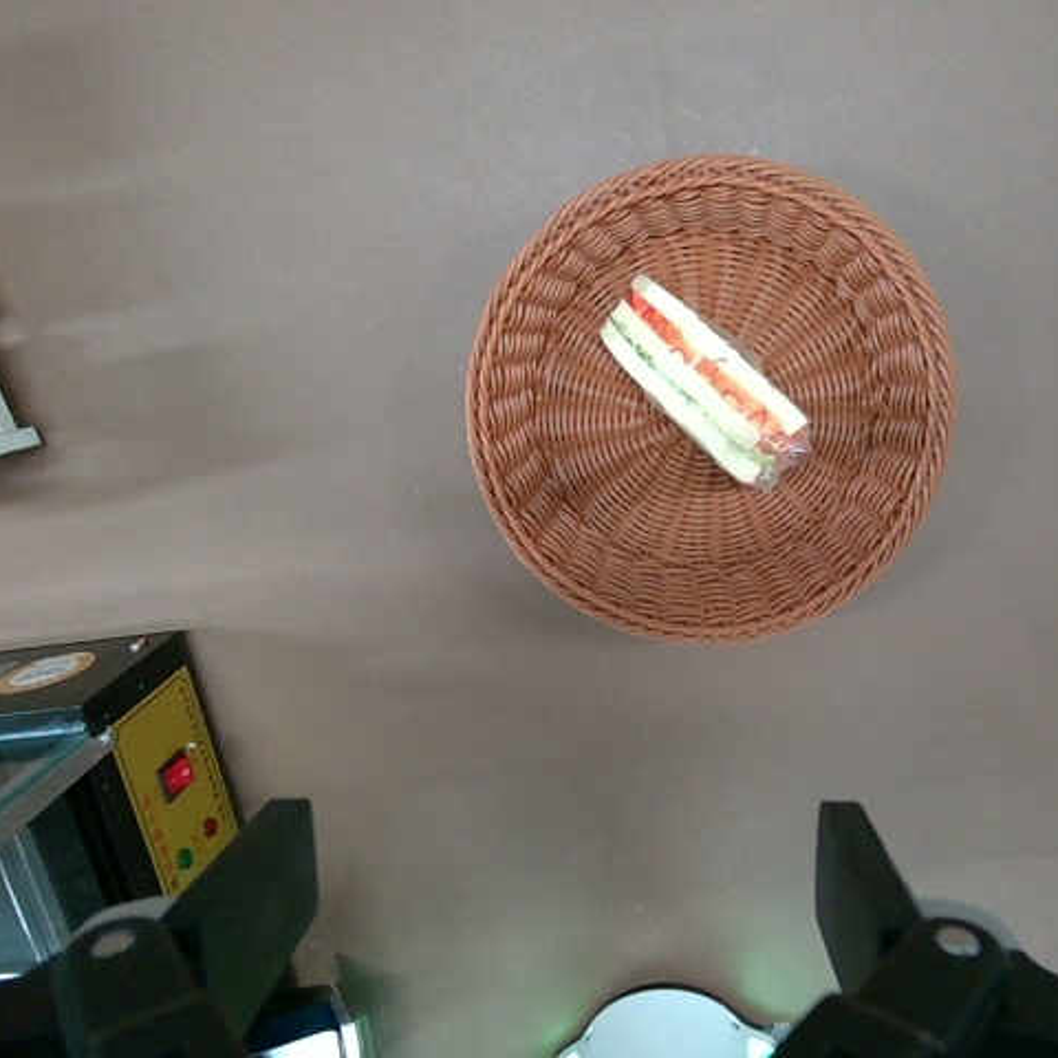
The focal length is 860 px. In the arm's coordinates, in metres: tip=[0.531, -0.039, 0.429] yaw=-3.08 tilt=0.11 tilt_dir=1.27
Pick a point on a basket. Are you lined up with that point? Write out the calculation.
Basket: pixel (602, 497)
Going straight down, the gripper lands at: (637, 453)
Gap right in the image: about -0.024 m
Gap up in the image: about -0.030 m
Image right, in the arm's axes = (cos(yaw), sin(yaw)) = (cos(-3.08), sin(-3.08)) = (-0.998, -0.062)
Image up, in the arm's axes = (-sin(yaw), cos(yaw)) = (0.062, -0.998)
Move = gap right * image right + gap up * image up = -0.024 * (-0.998, -0.062) + (-0.030) * (0.062, -0.998) = (0.022, 0.031) m
New position = tip + move = (0.531, -0.039) + (0.022, 0.031) = (0.553, -0.008) m
Length of the move = sqrt(0.022^2 + 0.031^2) = 0.038 m
Lined up (within 0.02 m)? 0.038 >= 0.02, so no
